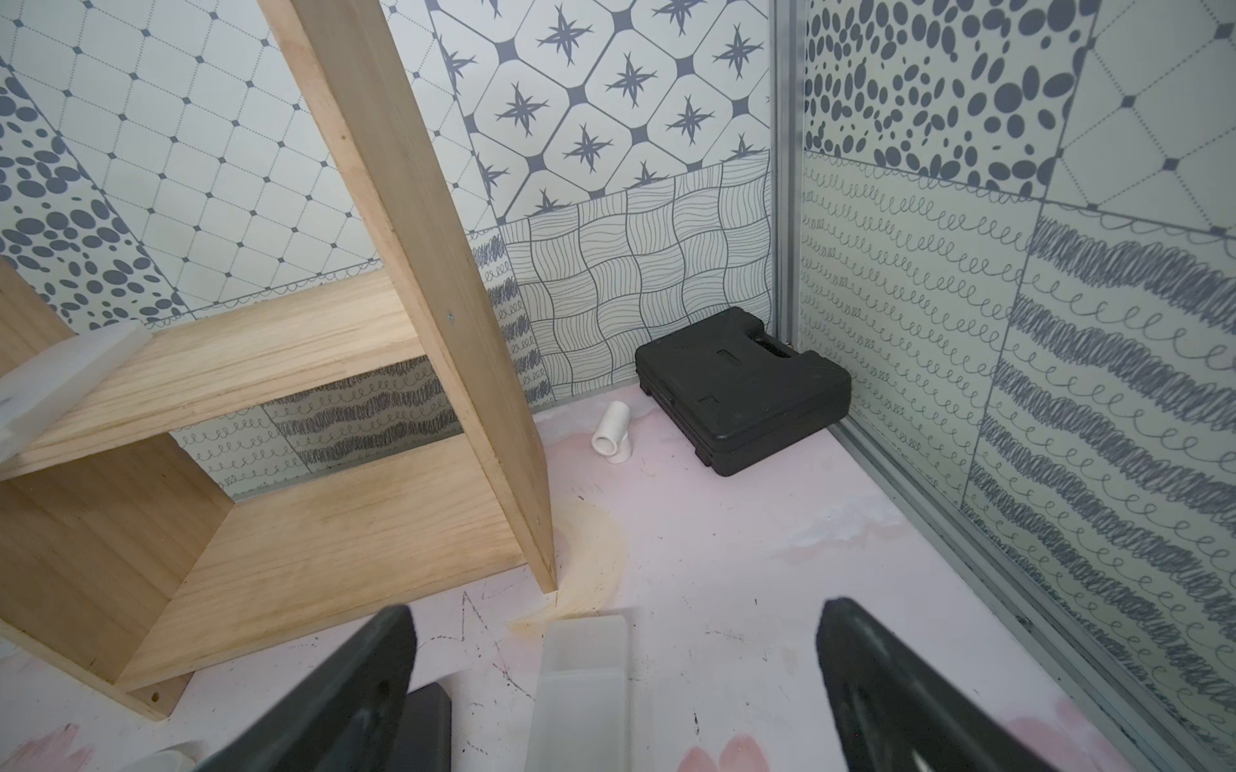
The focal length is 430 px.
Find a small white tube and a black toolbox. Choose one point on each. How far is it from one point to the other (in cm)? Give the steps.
Small white tube: pixel (611, 433), depth ≈ 52.5 cm
Black toolbox: pixel (743, 394), depth ≈ 51.2 cm
Difference in the image plane ≈ 16.2 cm
Depth difference = 52.5 - 51.2 = 1.3 cm
Total distance = sqrt(difference in the image plane^2 + depth difference^2) = sqrt(16.2^2 + 1.3^2) = 16.3 cm
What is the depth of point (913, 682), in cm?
6.6
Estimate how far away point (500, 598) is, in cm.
44.1
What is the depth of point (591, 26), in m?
0.497
